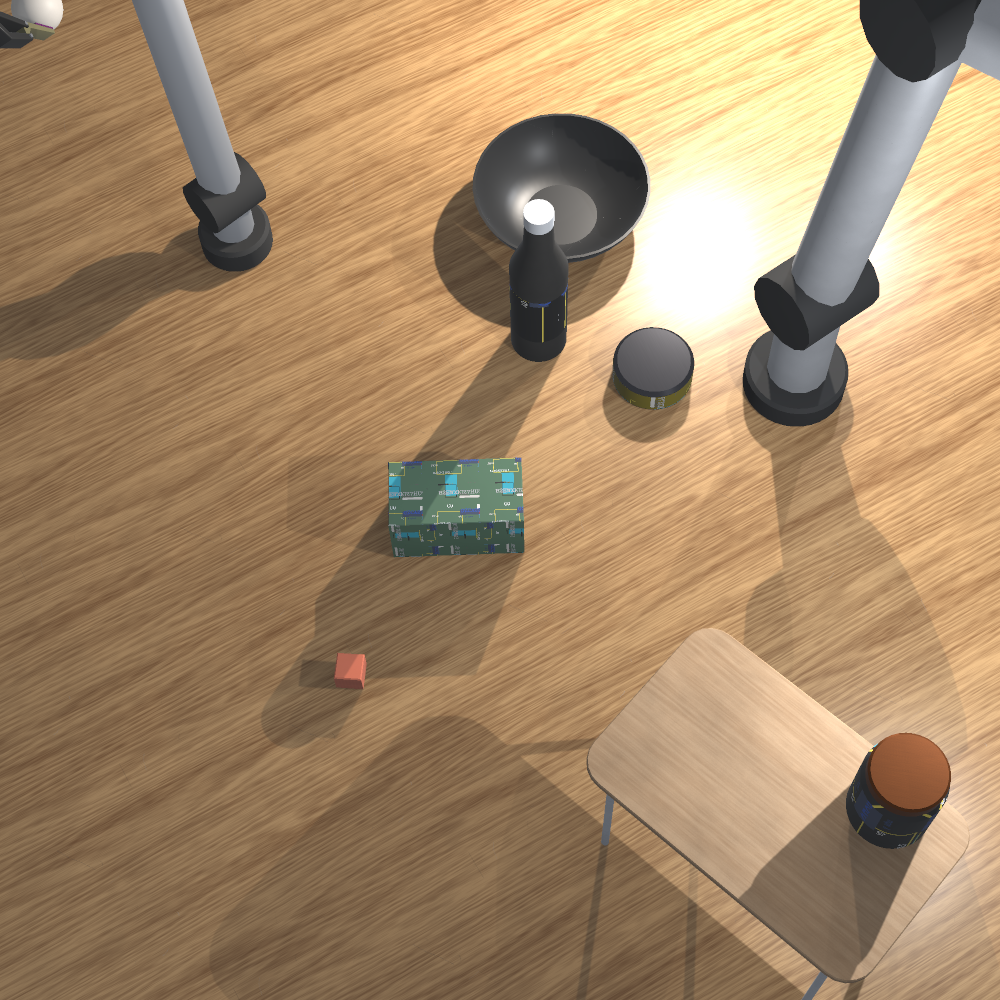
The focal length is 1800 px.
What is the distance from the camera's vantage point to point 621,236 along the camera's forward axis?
6.408 ft

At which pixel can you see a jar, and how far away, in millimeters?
(898, 790), 1385 millimeters

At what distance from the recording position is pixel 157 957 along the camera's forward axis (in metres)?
1.654

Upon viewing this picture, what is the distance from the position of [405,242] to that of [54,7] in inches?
18.53

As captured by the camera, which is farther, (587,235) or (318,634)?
(587,235)

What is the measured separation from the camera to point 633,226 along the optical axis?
76.05 inches

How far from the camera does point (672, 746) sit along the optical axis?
150.9 cm

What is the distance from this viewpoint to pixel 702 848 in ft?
4.822

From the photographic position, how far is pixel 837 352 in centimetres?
188.6

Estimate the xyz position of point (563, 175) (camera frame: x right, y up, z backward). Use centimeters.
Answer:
(7.1, 36.5, -202.8)

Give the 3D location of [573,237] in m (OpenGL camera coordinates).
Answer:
(0.081, 0.290, -1.993)

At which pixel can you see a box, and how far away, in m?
(456, 507), 1.769 m

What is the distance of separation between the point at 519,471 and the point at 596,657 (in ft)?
0.652

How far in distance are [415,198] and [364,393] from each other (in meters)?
0.256

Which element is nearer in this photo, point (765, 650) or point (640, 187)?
point (765, 650)

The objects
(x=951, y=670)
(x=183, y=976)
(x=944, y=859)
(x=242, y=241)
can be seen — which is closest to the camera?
(x=944, y=859)

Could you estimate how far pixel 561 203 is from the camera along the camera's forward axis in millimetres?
2014

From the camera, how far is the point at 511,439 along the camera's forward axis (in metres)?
1.887

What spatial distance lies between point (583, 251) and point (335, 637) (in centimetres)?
51.6
